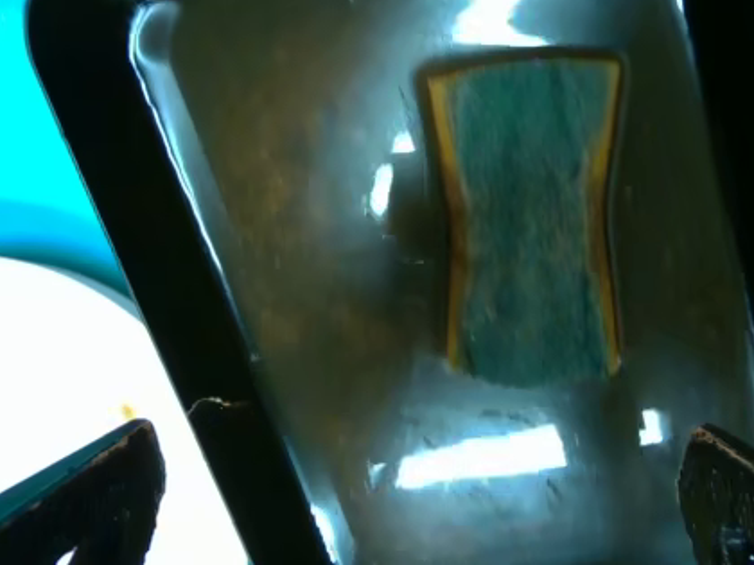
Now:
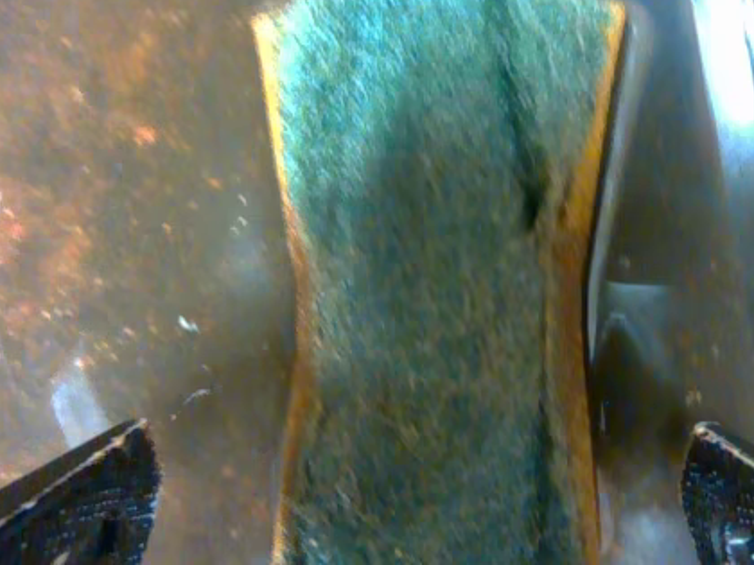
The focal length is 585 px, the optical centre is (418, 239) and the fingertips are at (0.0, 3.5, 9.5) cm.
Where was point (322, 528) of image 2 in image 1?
[476, 328]
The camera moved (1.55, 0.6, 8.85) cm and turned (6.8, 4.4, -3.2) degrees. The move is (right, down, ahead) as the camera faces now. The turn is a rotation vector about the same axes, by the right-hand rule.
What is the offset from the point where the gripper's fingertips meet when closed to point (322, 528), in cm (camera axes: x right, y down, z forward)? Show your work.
Same point in image 1: (476, 328)
Lens distortion: small
Without the rotation = (476, 328) rotated by (-6.8, -4.4, 3.2) degrees = (425, 402)
Parallax in y = 402 - 528 = -126 px
Pixels from centre = 402 - 239 = 163 px
Depth = (focal length * move down - pixels from centre * move ahead) / parallax = (585 * 0.6 - 163 * 8.85) / (-126) = (351 - 1442.55) / (-126) = -1091.55 / (-126) = 8.7 cm
Right of the camera = (x - centre x) * depth / focal length = (322 - 418) * 8.7 / 585 = -1.4 cm
Down from the camera = (y - centre y) * depth / focal length = (528 - 239) * 8.7 / 585 = 4.3 cm
From the fingertips = (right, down, depth) - fingertips = (-1.4, 4.3, 8.7) - (0.0, 3.5, 9.5) = (-1.4, 0.8, -0.8) cm
Between the fingers? yes
